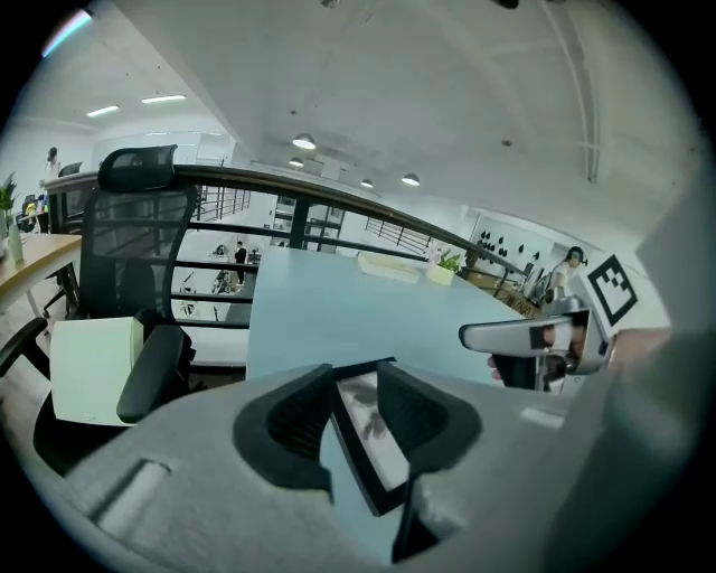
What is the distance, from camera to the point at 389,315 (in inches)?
14.17

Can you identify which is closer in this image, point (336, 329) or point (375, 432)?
point (375, 432)

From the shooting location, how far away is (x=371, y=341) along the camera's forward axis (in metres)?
0.264

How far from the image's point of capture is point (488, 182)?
3082 mm

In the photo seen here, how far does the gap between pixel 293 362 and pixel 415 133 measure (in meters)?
4.747

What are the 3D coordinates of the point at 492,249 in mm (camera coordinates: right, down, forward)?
(4594, -1150, 4791)

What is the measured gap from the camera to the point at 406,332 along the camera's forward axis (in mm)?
312

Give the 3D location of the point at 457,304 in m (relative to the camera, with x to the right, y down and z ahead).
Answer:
(0.350, 0.078, 0.543)

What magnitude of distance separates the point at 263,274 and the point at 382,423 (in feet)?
1.202

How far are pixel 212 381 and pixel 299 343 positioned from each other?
910mm

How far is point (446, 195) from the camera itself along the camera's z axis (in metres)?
4.397

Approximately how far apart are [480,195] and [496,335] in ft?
17.203

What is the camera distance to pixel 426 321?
0.374m

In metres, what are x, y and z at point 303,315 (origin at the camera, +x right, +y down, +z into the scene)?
(-0.092, 0.055, 0.279)

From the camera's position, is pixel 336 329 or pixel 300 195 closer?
pixel 336 329

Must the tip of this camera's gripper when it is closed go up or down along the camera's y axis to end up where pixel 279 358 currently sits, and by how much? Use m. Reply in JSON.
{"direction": "down", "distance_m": 0.040}

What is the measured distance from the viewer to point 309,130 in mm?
3559

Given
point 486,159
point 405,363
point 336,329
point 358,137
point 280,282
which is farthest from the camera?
point 358,137

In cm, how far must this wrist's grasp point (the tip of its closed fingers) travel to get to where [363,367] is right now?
10.4

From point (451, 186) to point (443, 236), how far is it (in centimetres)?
445.8

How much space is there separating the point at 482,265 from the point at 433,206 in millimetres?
2506

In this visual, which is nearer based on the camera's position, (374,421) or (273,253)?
(374,421)

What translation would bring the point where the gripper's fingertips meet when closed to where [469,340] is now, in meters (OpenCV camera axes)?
(0.101, 0.003, 0.033)

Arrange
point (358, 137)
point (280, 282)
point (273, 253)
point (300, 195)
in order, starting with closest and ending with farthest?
1. point (280, 282)
2. point (273, 253)
3. point (300, 195)
4. point (358, 137)

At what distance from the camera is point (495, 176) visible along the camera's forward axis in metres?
2.767

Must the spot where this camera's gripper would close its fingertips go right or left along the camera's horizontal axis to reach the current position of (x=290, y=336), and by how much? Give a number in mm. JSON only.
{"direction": "left", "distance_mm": 104}

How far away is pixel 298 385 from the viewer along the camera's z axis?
76 millimetres
